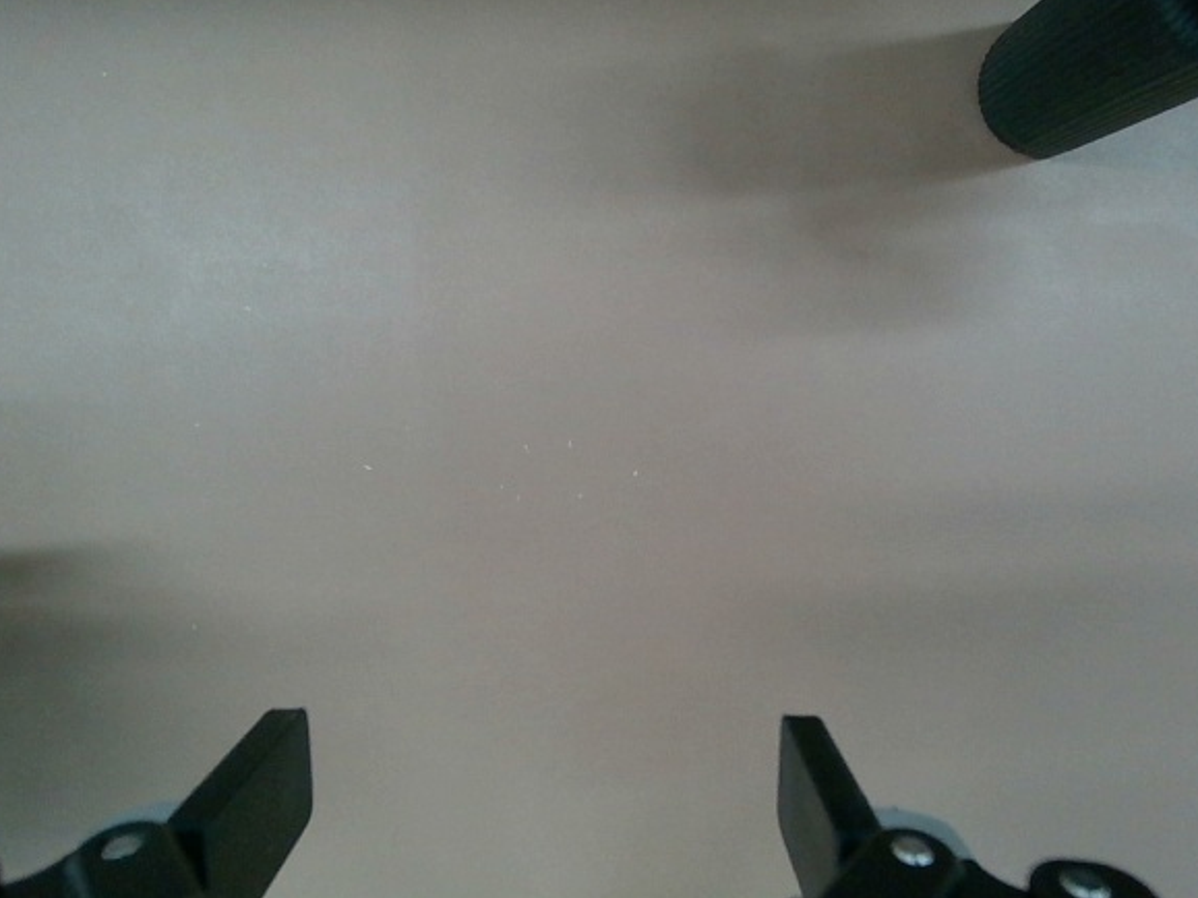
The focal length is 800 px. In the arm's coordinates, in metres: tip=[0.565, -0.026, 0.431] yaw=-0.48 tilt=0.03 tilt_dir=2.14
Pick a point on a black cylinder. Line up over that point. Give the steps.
Black cylinder: pixel (1153, 25)
Going straight down, the gripper lands at: (602, 466)
Offset right in the image ~ 0.273 m
Offset up in the image ~ 0.237 m
Image right, in the arm's axes = (cos(yaw), sin(yaw)) = (cos(-0.48), sin(-0.48)) = (0.887, -0.462)
Image up, in the arm's axes = (-sin(yaw), cos(yaw)) = (0.462, 0.887)
Move = offset right * image right + offset up * image up = 0.273 * (0.887, -0.462) + 0.237 * (0.462, 0.887) = (0.352, 0.084) m
Goal = tip + move = (0.565, -0.026) + (0.352, 0.084) = (0.917, 0.058) m
Distance to move = sqrt(0.352**2 + 0.084**2) = 0.362 m
Lined up before moving (within 0.02 m)? 0.362 >= 0.02, so no
